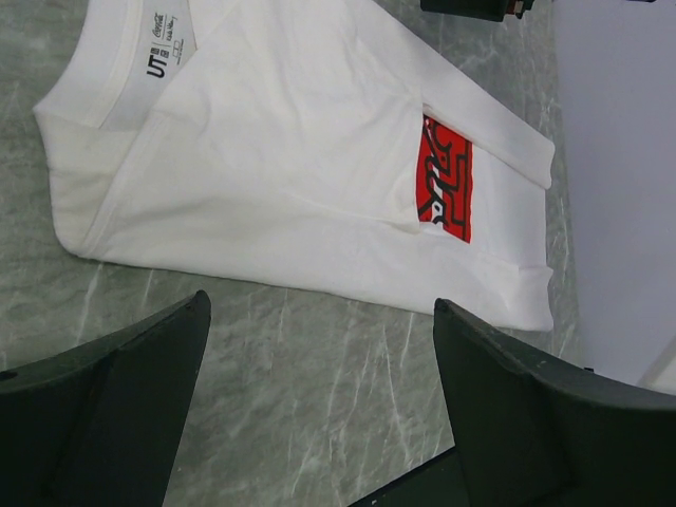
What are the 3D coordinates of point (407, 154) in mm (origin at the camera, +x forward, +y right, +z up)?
(394, 67, 97)

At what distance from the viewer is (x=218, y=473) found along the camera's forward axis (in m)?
0.28

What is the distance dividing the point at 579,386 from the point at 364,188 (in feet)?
1.07

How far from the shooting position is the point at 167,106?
0.27 m

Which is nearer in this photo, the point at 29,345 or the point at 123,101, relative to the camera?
the point at 29,345

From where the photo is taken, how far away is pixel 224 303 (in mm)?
292

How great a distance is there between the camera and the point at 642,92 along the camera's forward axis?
69.1cm

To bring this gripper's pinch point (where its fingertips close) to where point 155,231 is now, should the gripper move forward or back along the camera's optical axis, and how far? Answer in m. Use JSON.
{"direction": "forward", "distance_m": 0.112}

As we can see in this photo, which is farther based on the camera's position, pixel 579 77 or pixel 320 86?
pixel 579 77

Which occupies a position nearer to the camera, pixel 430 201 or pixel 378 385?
pixel 378 385

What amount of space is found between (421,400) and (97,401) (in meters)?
0.39

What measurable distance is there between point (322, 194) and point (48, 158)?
7.71 inches

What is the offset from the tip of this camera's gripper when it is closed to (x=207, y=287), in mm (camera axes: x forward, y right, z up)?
(135, -83, -4)

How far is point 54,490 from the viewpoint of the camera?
0.239 ft

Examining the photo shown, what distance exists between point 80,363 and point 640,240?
0.83 meters

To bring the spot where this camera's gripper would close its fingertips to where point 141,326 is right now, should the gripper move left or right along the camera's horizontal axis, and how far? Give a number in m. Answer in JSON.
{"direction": "left", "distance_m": 0.047}

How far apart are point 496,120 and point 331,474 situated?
0.49 m

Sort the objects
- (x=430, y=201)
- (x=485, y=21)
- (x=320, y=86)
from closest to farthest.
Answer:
(x=320, y=86) < (x=430, y=201) < (x=485, y=21)

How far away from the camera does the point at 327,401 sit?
0.35 metres

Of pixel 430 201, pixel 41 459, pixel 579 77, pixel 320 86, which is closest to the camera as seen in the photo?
pixel 41 459

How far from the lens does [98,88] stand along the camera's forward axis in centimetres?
24.4

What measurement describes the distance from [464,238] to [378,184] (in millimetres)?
163

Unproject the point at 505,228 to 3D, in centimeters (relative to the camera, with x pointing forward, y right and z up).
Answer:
(57.4, 23.5, 3.8)

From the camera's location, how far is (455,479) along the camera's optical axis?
1.484 ft

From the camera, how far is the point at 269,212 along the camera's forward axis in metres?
0.32

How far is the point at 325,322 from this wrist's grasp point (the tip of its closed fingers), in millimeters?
205

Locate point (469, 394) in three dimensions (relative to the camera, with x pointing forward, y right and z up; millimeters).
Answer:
(108, 35, -36)
